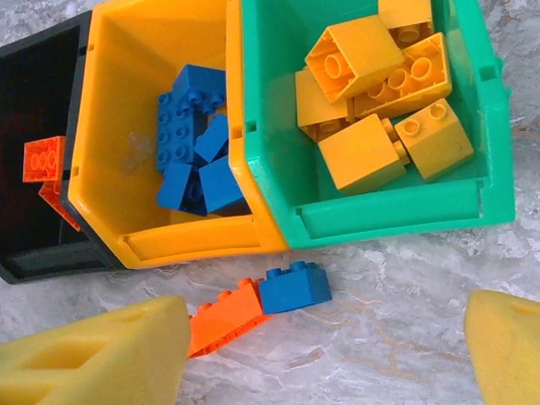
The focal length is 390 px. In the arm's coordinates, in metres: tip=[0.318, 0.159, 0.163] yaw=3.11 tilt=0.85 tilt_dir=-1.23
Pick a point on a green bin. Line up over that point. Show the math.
Green bin: pixel (397, 214)
Going straight down, the gripper lands at: (425, 303)
Gap right in the image ≈ -0.003 m
Gap up in the image ≈ 0.044 m
Image right, in the arm's axes = (cos(yaw), sin(yaw)) = (cos(3.11), sin(3.11)) = (-1.000, 0.032)
Image up, in the arm's axes = (-sin(yaw), cos(yaw)) = (-0.032, -1.000)
Move = gap right × image right + gap up × image up = -0.003 × (-1.000, 0.032) + 0.044 × (-0.032, -1.000) = (0.002, -0.044) m
Target = tip + move = (0.318, 0.159) + (0.002, -0.044) = (0.320, 0.115) m
Distance to move = √(0.002² + (-0.044)²) = 0.044 m
Lined up to begin with (within 0.02 m)? 0.044 ≥ 0.02, so no
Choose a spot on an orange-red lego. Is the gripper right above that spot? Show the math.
Orange-red lego: pixel (225, 316)
Going straight down, the gripper lands at: (425, 303)
Gap right in the image ≈ -0.111 m
Gap up in the image ≈ -0.006 m
Image right, in the arm's axes = (cos(yaw), sin(yaw)) = (cos(3.11), sin(3.11)) = (-1.000, 0.032)
Image up, in the arm's axes = (-sin(yaw), cos(yaw)) = (-0.032, -1.000)
Move = gap right × image right + gap up × image up = -0.111 × (-1.000, 0.032) + (-0.006) × (-0.032, -1.000) = (0.111, 0.002) m
Target = tip + move = (0.318, 0.159) + (0.111, 0.002) = (0.429, 0.161) m
Distance to move = √(0.111² + 0.002²) = 0.111 m
Lined up (within 0.02 m)? 0.111 ≥ 0.02, so no
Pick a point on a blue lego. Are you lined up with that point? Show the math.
Blue lego: pixel (294, 287)
Going straight down, the gripper lands at: (425, 303)
Gap right in the image ≈ -0.066 m
Gap up in the image ≈ 0.010 m
Image right, in the arm's axes = (cos(yaw), sin(yaw)) = (cos(3.11), sin(3.11)) = (-1.000, 0.032)
Image up, in the arm's axes = (-sin(yaw), cos(yaw)) = (-0.032, -1.000)
Move = gap right × image right + gap up × image up = -0.066 × (-1.000, 0.032) + 0.010 × (-0.032, -1.000) = (0.066, -0.012) m
Target = tip + move = (0.318, 0.159) + (0.066, -0.012) = (0.384, 0.147) m
Distance to move = √(0.066² + (-0.012)²) = 0.067 m
Lined up (within 0.02 m)? 0.067 ≥ 0.02, so no
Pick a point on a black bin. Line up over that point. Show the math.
Black bin: pixel (30, 83)
Going straight down, the gripper lands at: (425, 303)
Gap right in the image ≈ -0.308 m
Gap up in the image ≈ 0.183 m
Image right, in the arm's axes = (cos(yaw), sin(yaw)) = (cos(3.11), sin(3.11)) = (-1.000, 0.032)
Image up, in the arm's axes = (-sin(yaw), cos(yaw)) = (-0.032, -1.000)
Move = gap right × image right + gap up × image up = -0.308 × (-1.000, 0.032) + 0.183 × (-0.032, -1.000) = (0.302, -0.193) m
Target = tip + move = (0.318, 0.159) + (0.302, -0.193) = (0.620, -0.034) m
Distance to move = √(0.302² + (-0.193)²) = 0.358 m
Lined up to begin with (within 0.02 m)? 0.358 ≥ 0.02, so no
